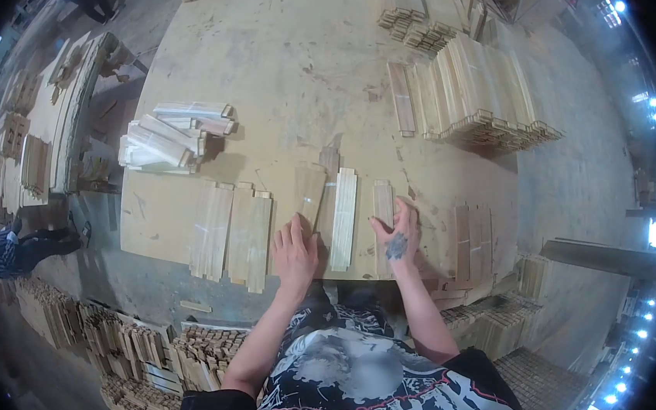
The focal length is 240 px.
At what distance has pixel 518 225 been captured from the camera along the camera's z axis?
149.3cm

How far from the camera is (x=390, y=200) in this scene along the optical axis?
570mm

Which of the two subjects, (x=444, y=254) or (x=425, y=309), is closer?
(x=425, y=309)

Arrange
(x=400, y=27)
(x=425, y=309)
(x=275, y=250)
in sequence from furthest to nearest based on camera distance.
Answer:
(x=400, y=27) > (x=275, y=250) > (x=425, y=309)

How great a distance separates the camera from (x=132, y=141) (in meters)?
0.445

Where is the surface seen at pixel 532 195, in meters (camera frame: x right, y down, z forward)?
(1.910, -0.094, 1.597)

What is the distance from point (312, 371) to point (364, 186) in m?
0.416

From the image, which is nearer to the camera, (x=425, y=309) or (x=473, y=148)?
(x=425, y=309)

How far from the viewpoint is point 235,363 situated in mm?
341

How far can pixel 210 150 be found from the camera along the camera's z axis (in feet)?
1.745

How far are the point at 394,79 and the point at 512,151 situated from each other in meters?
0.477

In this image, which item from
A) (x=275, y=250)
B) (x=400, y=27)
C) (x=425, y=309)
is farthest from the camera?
(x=400, y=27)

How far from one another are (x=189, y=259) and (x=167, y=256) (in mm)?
69

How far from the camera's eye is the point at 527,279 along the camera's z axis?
3.582ft

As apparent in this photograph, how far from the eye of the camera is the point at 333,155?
1.834 ft

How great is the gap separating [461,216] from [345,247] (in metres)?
0.340

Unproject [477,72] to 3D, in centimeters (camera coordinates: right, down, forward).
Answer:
(34.8, -30.4, 40.3)

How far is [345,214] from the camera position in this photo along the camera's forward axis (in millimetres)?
554

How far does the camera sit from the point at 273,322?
1.336 ft

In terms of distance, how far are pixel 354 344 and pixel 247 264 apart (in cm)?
30.9

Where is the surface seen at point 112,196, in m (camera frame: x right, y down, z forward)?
(-1.536, -0.062, 1.174)

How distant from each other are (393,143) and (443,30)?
1.232 ft

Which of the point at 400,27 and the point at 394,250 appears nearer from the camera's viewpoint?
the point at 394,250
